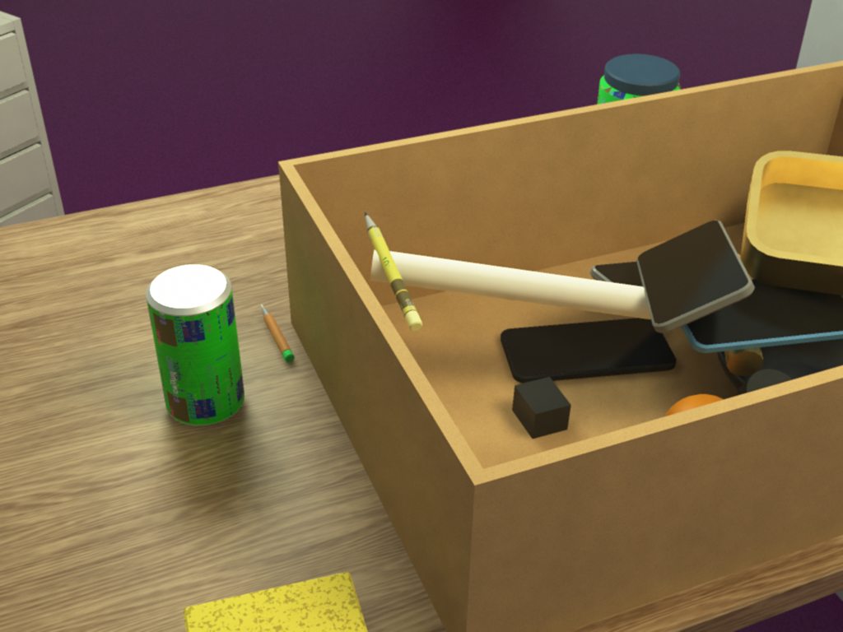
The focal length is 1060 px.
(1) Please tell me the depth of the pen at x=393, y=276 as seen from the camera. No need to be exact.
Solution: 0.81 m
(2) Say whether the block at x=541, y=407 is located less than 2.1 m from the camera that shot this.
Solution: yes
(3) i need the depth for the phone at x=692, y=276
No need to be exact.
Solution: 0.81 m
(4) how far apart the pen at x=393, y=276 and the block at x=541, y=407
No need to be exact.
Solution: 0.16 m
